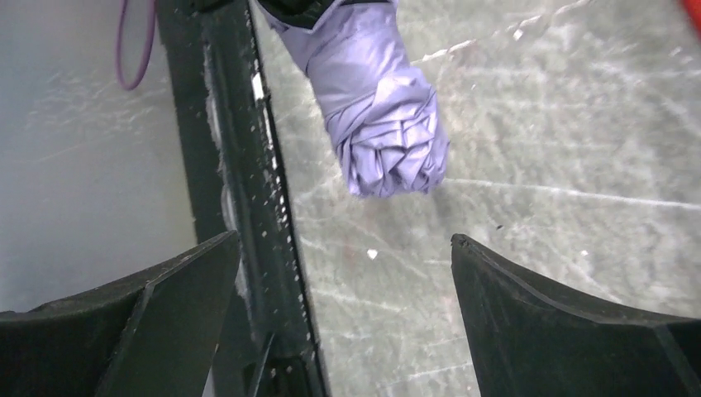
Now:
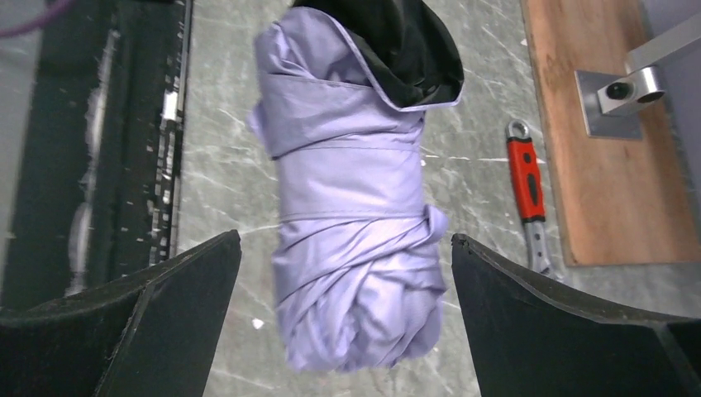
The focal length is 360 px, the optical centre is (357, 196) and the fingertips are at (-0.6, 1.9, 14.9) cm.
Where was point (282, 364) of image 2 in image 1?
[403, 287]
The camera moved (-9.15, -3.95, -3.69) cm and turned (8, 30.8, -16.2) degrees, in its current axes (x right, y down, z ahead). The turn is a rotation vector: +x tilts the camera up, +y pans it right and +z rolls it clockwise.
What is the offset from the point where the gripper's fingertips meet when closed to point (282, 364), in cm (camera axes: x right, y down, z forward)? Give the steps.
Match in image 1: (403, 287)
Lens distortion: small
Corrected for the turn = (403, 287) rotated by (-8, -30.8, 16.2) degrees = (158, 337)
Disparity in x = 158 − 282 = -124 px
Pixels from centre = 158 − 357 = -199 px
Depth = (focal length × move right − pixels from centre × move ahead) ÷ disparity = (360 × (-9.15) − (-199) × (-3.69)) ÷ (-124) = (-3294 − 734.31) ÷ (-124) = -4028.31 ÷ (-124) = 32.5 cm
Right of the camera = (x − centre x) × depth ÷ focal length = (282 − 357) × 32.5 ÷ 360 = -6.8 cm
Down from the camera = (y − centre y) × depth ÷ focal length = (364 − 196) × 32.5 ÷ 360 = 15.2 cm
Offset = (right, down, depth) − fingertips = (-6.8, 15.2, 32.5) − (-0.6, 1.9, 14.9) = (-6.2, 13.3, 17.6) cm
Between the fingers? no
